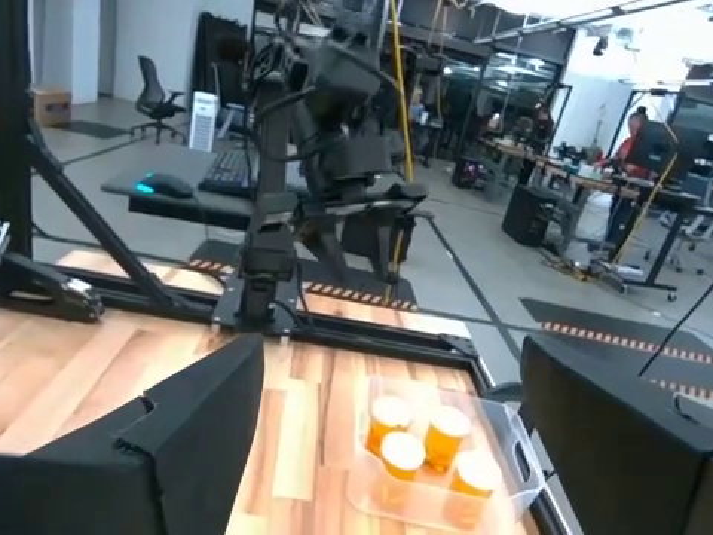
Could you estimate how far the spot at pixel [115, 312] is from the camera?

0.73m

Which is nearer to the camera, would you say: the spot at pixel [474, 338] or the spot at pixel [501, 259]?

the spot at pixel [474, 338]

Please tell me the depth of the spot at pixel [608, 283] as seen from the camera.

4.32m

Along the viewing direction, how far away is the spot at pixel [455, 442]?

0.54m

